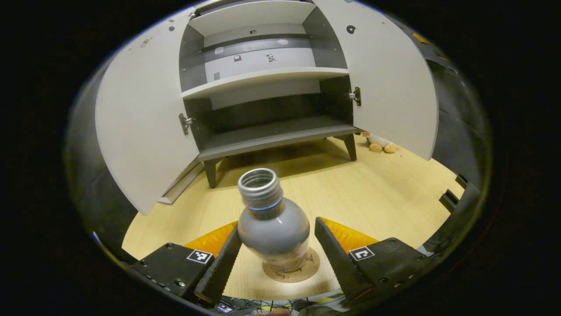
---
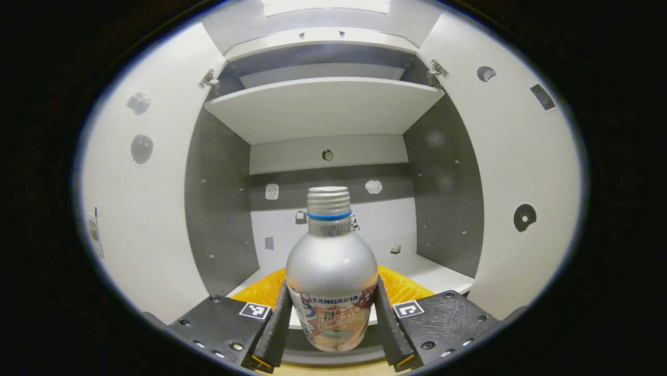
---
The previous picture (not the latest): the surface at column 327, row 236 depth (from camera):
100 mm
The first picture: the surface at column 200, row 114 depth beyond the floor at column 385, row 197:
130 mm
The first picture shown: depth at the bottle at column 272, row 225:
92 mm
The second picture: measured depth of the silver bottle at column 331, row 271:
80 mm
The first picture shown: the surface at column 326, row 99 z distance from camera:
471 mm
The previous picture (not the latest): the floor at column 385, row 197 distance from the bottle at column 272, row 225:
295 mm
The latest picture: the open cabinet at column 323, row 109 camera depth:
319 mm
